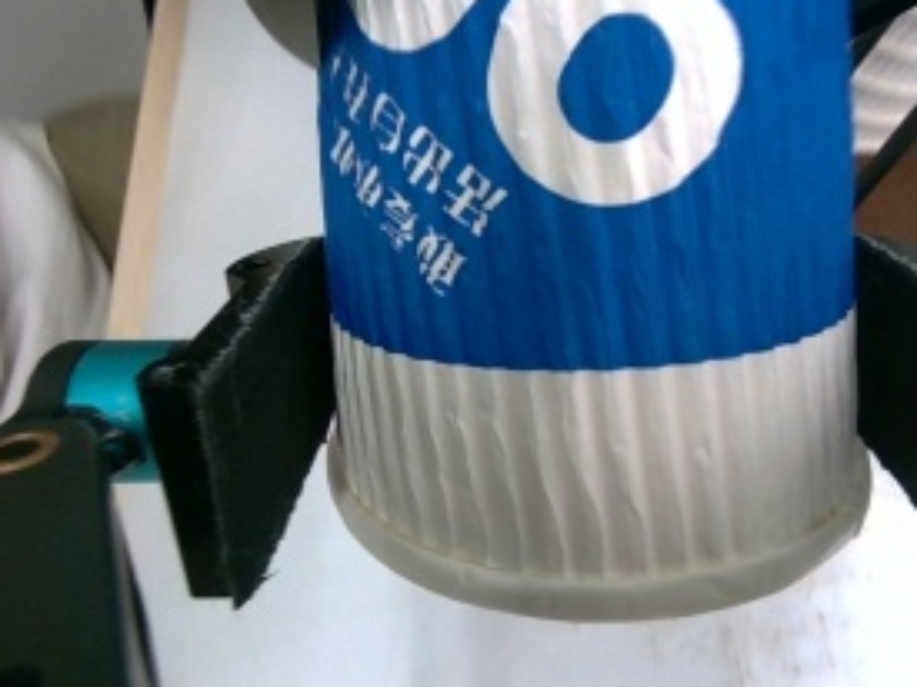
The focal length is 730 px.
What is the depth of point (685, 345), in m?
0.076
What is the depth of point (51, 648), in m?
0.049
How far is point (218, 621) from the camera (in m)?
0.185
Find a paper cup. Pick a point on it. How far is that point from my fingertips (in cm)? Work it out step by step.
Where the fingertips would meet: at (583, 364), depth ≈ 11.2 cm
Paper cup: at (598, 455), depth ≈ 7.7 cm
Ahead = object depth - fingertip depth = 7.7 - 11.2 = -3.5 cm
Right of the fingertips ≈ -0.1 cm
Down from the fingertips ≈ 0.8 cm
Distance = √(ahead² + right² + down²) = √((-3.5)² + (-0.1)² + 0.8²) = 3.6 cm
